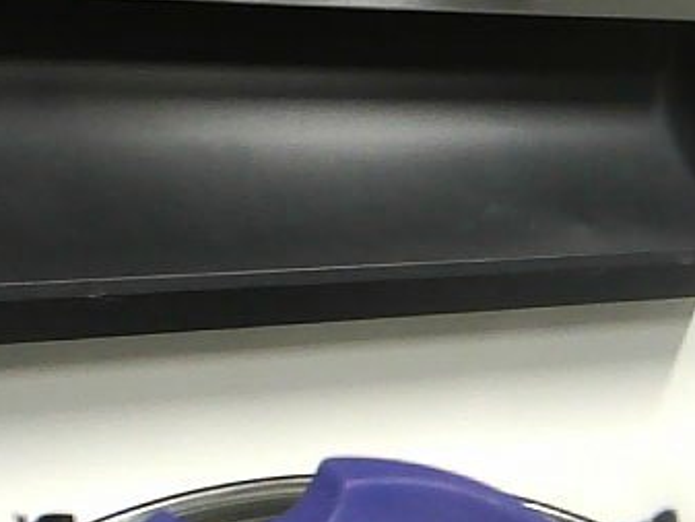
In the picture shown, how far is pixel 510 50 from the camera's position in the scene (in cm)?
46.3

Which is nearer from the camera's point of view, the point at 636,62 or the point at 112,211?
the point at 112,211

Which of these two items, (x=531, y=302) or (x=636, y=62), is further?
(x=636, y=62)

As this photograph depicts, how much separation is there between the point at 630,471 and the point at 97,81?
0.331 meters

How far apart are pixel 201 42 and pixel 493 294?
15.7 cm

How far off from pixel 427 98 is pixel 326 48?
0.050 meters

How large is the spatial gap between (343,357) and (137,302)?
134 millimetres

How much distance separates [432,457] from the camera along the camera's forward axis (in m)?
0.494

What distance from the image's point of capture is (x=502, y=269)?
0.417 m

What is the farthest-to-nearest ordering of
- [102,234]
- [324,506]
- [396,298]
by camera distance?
[396,298] > [102,234] > [324,506]

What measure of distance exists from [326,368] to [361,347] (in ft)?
0.064

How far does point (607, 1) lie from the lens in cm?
42.8

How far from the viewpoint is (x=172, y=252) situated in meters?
0.382

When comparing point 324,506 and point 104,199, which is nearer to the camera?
point 324,506

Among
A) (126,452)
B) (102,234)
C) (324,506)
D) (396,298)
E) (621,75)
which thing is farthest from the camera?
(621,75)

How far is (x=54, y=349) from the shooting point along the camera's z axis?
42.9 cm

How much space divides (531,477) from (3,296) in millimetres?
283

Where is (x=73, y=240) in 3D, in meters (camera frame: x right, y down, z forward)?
(-0.100, -0.007, 0.372)

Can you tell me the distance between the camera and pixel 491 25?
1.499 ft

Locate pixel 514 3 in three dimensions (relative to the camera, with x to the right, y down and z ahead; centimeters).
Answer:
(6.7, -10.4, 41.5)

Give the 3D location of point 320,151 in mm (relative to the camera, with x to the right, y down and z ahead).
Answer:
(-11, -45, 422)

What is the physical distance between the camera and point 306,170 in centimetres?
41.7

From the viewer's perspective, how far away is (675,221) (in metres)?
0.466
